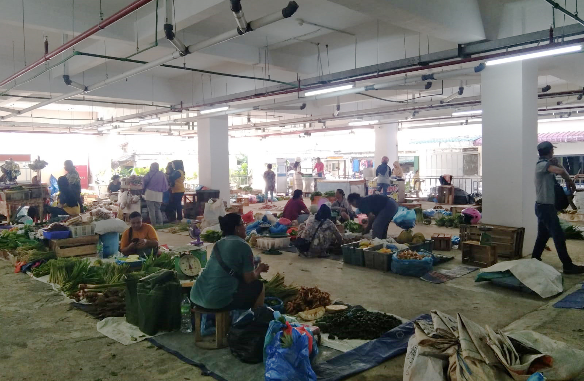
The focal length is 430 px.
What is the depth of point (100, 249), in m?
8.25
